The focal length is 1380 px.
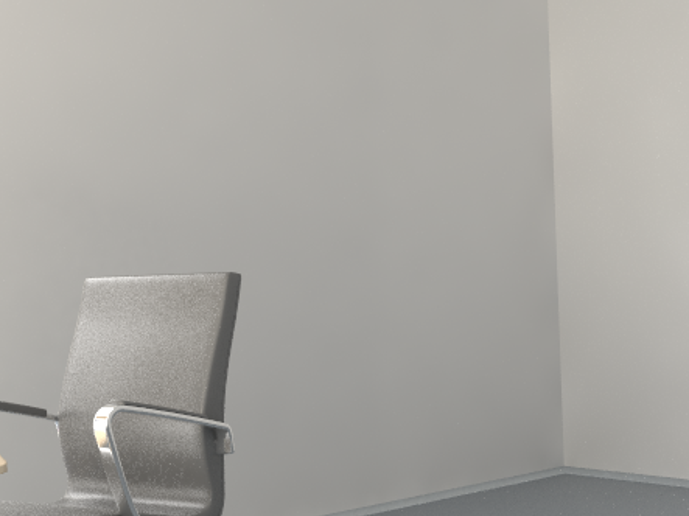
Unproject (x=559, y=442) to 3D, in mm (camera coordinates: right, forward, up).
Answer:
(1025, 6509, -880)

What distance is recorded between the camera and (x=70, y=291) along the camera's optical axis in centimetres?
487

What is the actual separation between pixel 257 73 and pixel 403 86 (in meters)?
0.77

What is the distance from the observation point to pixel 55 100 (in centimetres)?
486

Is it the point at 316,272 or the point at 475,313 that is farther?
the point at 475,313

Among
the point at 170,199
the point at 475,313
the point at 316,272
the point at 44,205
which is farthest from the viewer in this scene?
the point at 475,313

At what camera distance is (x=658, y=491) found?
231 inches

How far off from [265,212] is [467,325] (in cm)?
121

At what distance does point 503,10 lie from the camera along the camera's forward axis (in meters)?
6.33

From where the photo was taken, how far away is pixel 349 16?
18.8 feet

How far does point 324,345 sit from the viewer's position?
5597mm

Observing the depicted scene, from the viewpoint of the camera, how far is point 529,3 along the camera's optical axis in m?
6.45

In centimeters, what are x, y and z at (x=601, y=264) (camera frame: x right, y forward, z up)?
(119, 632, -3)

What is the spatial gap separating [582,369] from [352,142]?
1.63 meters

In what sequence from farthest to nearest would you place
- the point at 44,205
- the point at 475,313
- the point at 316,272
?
the point at 475,313
the point at 316,272
the point at 44,205

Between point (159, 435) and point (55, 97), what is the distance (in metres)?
1.95

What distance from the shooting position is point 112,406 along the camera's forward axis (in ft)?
9.52

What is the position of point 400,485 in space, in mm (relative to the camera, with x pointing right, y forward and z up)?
(239, 5845, -973)

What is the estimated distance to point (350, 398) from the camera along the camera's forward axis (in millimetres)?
5677

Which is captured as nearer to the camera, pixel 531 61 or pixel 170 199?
pixel 170 199

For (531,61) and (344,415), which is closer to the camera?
(344,415)

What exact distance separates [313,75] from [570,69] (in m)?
1.45

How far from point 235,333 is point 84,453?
6.31 ft
